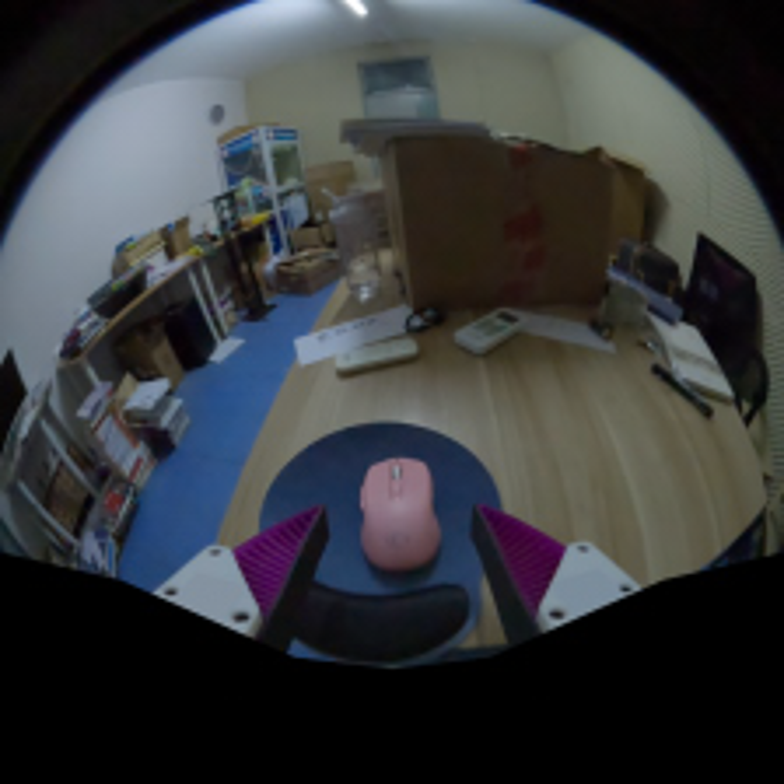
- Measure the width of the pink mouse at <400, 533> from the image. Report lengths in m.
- Best guess: 0.052 meters.
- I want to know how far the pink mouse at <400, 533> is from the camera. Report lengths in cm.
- Approximately 21.2 centimeters.
